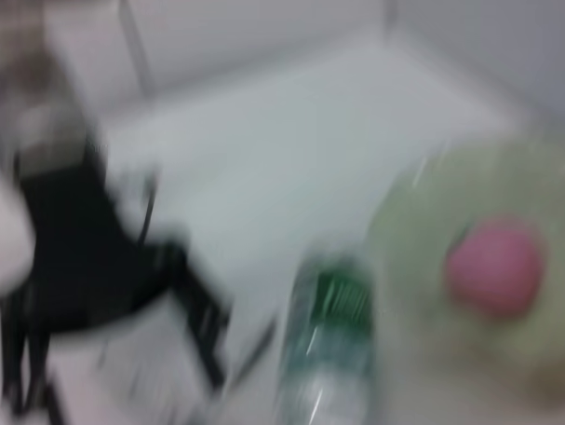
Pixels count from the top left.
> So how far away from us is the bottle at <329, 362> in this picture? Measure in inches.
13.3
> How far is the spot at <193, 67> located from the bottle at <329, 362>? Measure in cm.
54.8
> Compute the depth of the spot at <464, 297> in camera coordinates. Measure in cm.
38.0
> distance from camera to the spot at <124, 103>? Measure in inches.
30.9
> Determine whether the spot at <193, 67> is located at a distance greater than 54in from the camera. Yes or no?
no
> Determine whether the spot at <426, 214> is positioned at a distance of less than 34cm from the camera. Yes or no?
no
